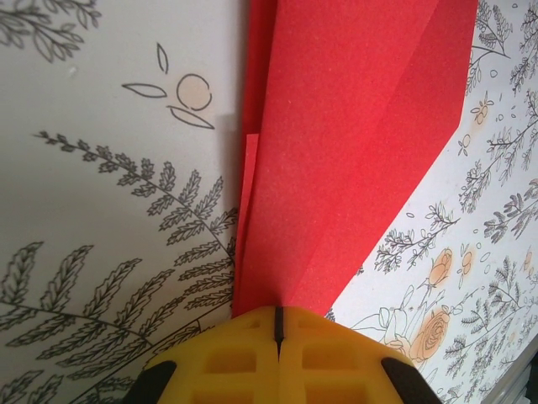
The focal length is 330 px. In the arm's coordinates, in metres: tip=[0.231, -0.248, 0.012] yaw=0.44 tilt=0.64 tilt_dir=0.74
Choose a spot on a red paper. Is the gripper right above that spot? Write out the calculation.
Red paper: pixel (359, 67)
Spot straight below the gripper: (273, 318)
Gap right in the image ~ 0.027 m
Gap up in the image ~ 0.069 m
Image right, in the arm's axes = (cos(yaw), sin(yaw)) = (cos(0.44), sin(0.44)) = (0.905, 0.426)
Image up, in the arm's axes = (-sin(yaw), cos(yaw)) = (-0.426, 0.905)
Move = gap right * image right + gap up * image up = 0.027 * (0.905, 0.426) + 0.069 * (-0.426, 0.905) = (-0.005, 0.074) m
New position = tip + move = (0.231, -0.248) + (-0.005, 0.074) = (0.226, -0.174) m
Distance to move = sqrt((-0.005)**2 + 0.074**2) = 0.074 m
Lined up (within 0.02 m)? 0.074 >= 0.02, so no
